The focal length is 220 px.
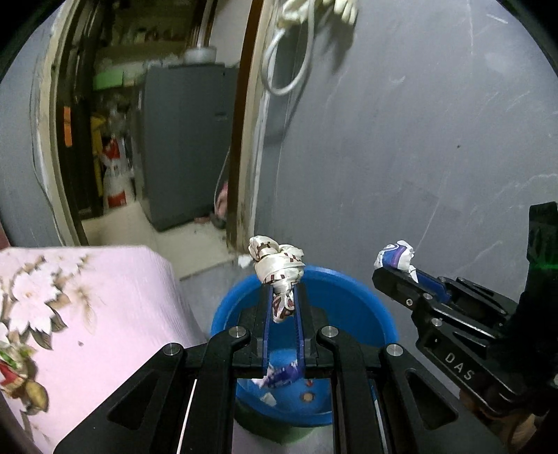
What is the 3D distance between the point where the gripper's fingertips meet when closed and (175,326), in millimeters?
139

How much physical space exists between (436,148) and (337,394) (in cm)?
55.3

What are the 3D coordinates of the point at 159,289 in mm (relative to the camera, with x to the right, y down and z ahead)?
(-145, 66, 224)

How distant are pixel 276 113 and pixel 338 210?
418 millimetres

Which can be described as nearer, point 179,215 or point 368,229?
point 368,229

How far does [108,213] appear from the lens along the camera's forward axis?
1113mm

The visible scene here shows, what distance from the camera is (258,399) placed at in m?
0.19

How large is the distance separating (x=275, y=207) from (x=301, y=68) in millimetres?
581

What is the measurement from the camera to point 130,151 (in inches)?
44.36

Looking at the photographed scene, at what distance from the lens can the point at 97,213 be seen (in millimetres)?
1050

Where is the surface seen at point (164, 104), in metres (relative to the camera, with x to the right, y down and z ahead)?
(-0.509, -0.571, 0.707)

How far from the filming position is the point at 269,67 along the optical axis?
0.57 metres

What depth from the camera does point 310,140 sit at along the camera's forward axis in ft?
2.23

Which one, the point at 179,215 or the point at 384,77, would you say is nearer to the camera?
the point at 384,77

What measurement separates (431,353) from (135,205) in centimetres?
160.7

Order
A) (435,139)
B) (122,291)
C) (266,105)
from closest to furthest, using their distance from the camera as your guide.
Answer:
(122,291), (435,139), (266,105)

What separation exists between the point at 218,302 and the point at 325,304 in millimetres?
516

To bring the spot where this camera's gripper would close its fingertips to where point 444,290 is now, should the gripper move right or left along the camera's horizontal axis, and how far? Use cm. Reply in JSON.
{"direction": "right", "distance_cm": 12.0}

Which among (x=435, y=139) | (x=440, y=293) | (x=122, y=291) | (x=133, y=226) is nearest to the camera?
(x=440, y=293)

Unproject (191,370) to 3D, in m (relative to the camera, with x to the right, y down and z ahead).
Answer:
(-0.033, 0.049, 0.062)

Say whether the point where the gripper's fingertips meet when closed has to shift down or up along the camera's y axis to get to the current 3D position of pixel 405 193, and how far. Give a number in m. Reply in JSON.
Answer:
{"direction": "up", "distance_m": 0.144}

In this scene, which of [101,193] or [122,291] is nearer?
[122,291]

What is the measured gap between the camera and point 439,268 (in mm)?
453

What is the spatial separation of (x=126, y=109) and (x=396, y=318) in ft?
5.94

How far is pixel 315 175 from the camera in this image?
713mm

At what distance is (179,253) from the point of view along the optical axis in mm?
950

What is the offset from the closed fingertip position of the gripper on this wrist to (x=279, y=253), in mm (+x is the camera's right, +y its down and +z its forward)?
(0, -23, 3)
